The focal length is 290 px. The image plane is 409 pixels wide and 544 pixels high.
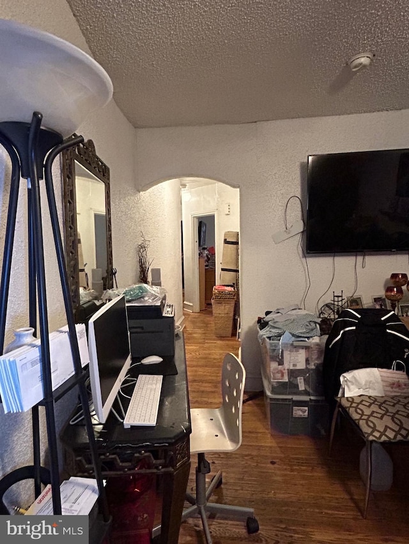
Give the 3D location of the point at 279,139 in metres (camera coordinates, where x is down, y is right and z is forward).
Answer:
(-1.12, 0.64, 2.46)

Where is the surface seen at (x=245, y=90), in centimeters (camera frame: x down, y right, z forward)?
(-124, 28, 198)

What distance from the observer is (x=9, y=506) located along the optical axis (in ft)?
2.97

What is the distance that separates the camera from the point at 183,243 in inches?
236

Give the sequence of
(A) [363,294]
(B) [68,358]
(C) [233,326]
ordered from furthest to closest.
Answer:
1. (C) [233,326]
2. (A) [363,294]
3. (B) [68,358]

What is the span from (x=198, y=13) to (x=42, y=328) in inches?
59.1

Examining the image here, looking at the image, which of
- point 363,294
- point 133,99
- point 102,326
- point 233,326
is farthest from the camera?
point 233,326

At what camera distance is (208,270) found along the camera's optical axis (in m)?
6.44

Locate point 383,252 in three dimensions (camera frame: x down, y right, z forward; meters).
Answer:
(-0.16, 1.50, 2.43)

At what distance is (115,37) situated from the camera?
4.79 feet

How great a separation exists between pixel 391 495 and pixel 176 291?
3469mm

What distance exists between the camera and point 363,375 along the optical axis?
5.90 feet

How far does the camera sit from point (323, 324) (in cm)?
230

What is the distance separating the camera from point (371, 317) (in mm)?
1892

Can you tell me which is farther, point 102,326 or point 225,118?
point 225,118

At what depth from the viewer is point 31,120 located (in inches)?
25.0

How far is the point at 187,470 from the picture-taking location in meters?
1.08

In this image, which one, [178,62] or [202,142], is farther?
[202,142]

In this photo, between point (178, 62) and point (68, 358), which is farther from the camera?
point (178, 62)

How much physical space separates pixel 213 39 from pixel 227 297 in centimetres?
327

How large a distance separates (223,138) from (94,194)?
1364mm

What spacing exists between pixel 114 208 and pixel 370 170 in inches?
78.7

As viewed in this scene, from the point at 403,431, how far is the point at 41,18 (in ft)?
7.88
